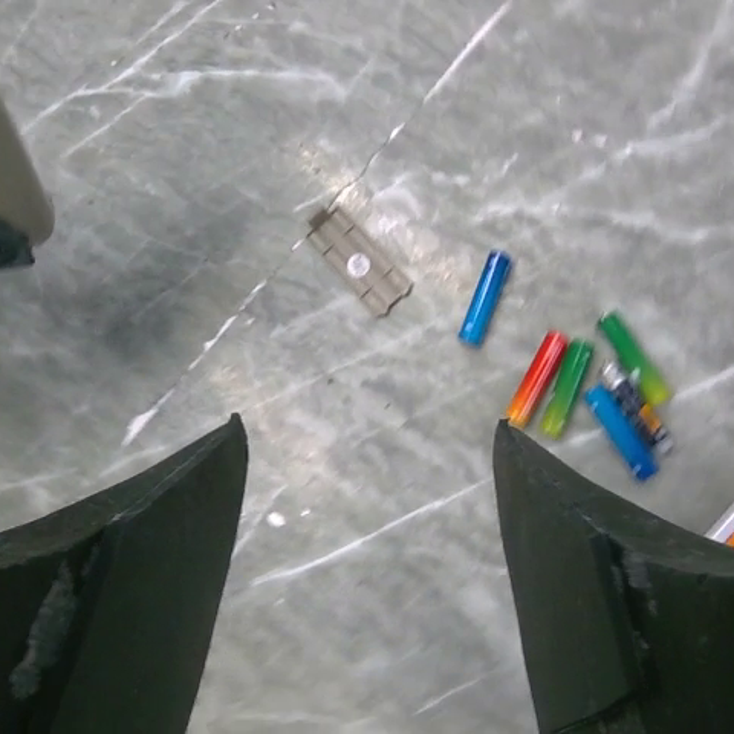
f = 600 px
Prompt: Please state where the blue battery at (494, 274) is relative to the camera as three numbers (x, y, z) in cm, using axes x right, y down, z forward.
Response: (4.7, -4.0, 26.7)

